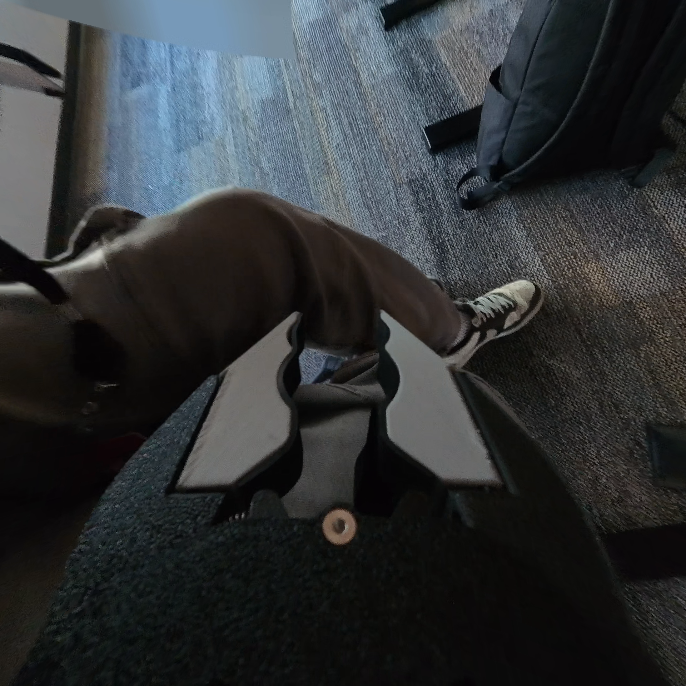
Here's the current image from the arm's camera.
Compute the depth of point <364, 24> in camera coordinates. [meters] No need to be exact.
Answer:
1.03m
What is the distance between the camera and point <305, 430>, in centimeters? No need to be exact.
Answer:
23cm
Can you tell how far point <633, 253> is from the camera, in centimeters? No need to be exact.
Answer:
64cm
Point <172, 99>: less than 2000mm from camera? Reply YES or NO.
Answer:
YES
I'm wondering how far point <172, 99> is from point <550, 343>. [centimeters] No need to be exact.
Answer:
165cm
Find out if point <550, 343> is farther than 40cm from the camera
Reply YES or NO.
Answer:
YES
